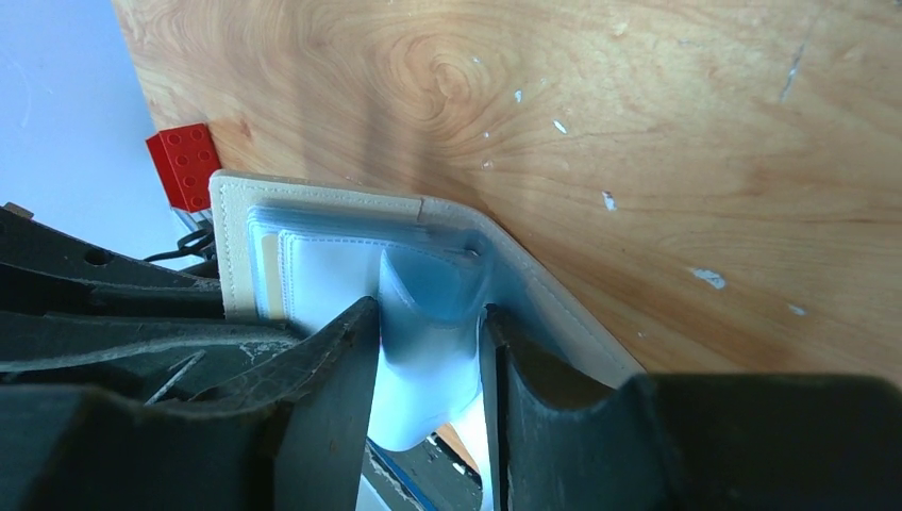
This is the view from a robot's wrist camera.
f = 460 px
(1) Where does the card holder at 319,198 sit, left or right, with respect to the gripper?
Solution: left
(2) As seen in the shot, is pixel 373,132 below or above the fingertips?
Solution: above
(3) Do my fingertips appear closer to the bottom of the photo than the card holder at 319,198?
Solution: yes
